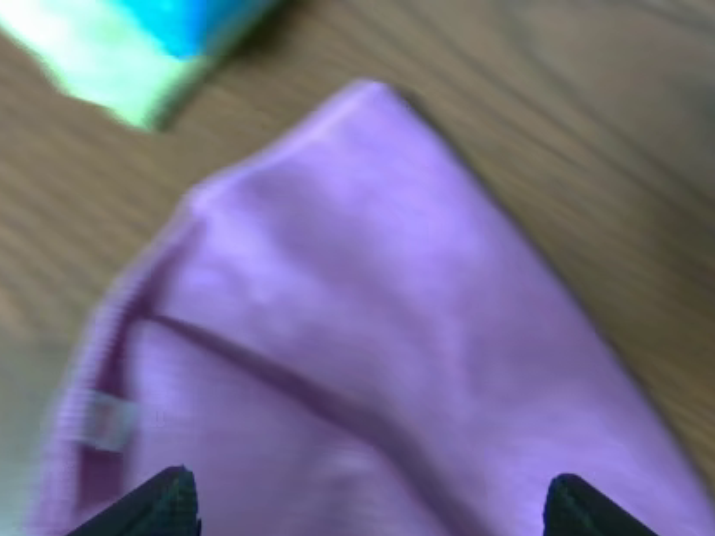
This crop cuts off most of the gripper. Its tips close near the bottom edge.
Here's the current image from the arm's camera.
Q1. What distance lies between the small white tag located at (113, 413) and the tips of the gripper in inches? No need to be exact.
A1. 7 inches

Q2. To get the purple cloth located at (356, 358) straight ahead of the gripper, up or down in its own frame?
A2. down

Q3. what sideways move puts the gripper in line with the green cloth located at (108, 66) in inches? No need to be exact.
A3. left by 4 inches

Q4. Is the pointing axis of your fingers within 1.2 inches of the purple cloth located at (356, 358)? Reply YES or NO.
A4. NO

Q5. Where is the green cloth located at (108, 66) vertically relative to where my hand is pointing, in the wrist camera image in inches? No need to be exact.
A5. up by 3 inches

